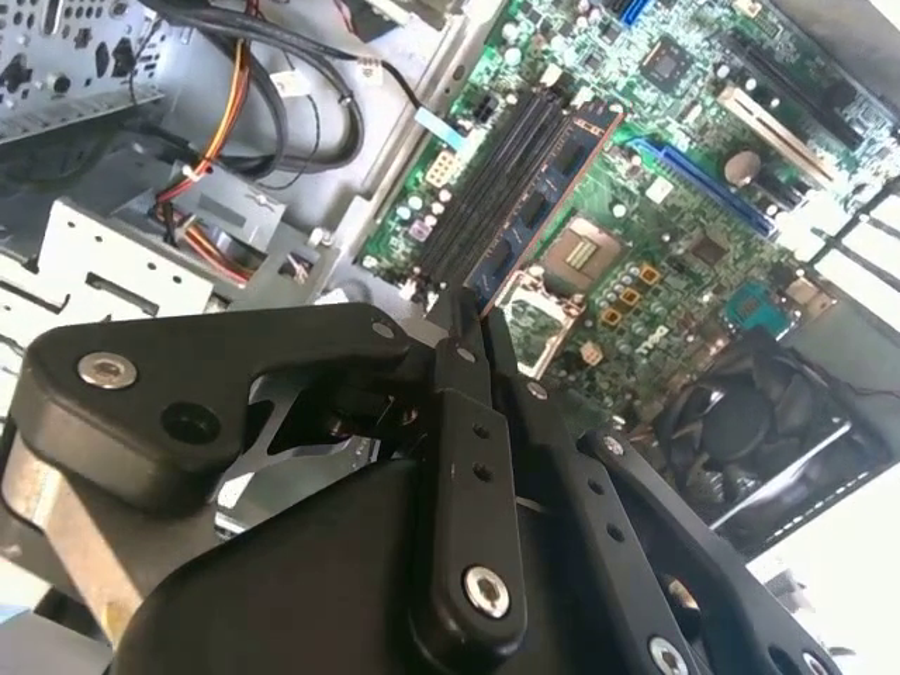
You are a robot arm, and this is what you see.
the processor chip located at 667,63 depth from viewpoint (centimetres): 30.0
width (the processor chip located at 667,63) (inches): 0.9
